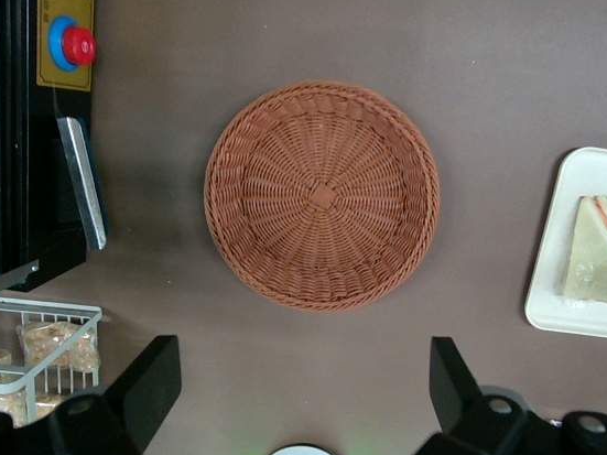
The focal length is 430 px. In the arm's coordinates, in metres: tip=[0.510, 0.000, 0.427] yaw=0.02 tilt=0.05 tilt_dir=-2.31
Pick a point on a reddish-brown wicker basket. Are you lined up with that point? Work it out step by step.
Reddish-brown wicker basket: pixel (322, 196)
Going straight down, the gripper lands at: (338, 184)
Offset right in the image: about -0.023 m
Offset up in the image: about -0.017 m
Image right, in the arm's axes = (cos(yaw), sin(yaw)) = (cos(0.02), sin(0.02)) = (1.000, 0.020)
Image up, in the arm's axes = (-sin(yaw), cos(yaw)) = (-0.020, 1.000)
Move = offset right * image right + offset up * image up = -0.023 * (1.000, 0.020) + (-0.017) * (-0.020, 1.000) = (-0.023, -0.017) m
Goal = tip + move = (0.510, 0.000) + (-0.023, -0.017) = (0.487, -0.017) m
Length of the move = sqrt((-0.023)^2 + (-0.017)^2) = 0.029 m
Lined up (within 0.02 m)? 0.029 >= 0.02, so no
